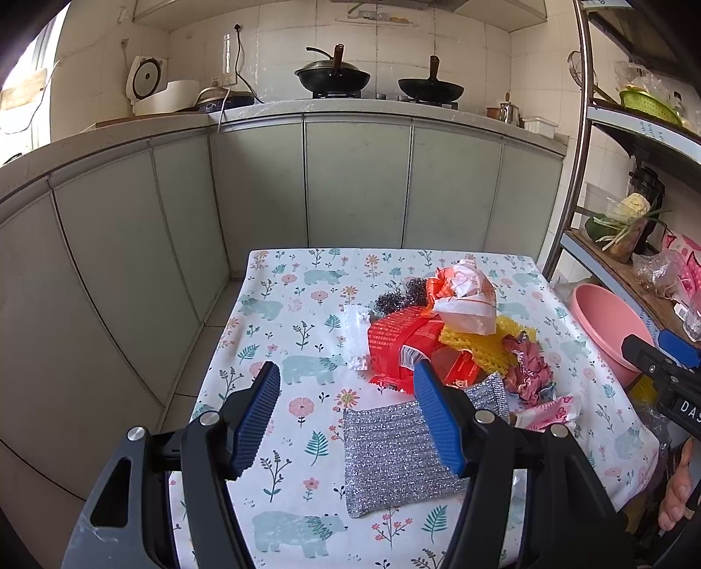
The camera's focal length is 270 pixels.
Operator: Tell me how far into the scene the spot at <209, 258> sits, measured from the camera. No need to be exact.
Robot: 96 centimetres
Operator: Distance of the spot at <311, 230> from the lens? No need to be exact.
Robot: 108 centimetres
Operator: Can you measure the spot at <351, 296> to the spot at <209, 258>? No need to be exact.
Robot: 84 centimetres
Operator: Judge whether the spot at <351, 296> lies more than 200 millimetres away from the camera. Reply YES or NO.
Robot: YES
